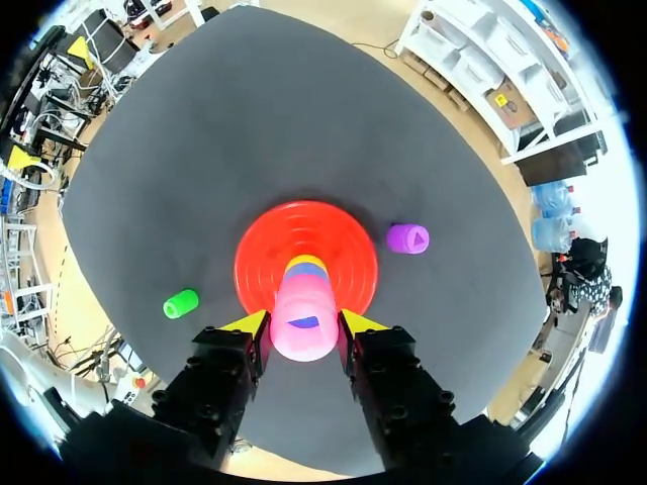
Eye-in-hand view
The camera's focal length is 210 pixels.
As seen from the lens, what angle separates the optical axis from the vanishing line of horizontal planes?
85 degrees

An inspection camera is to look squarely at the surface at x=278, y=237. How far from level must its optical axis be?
85 degrees

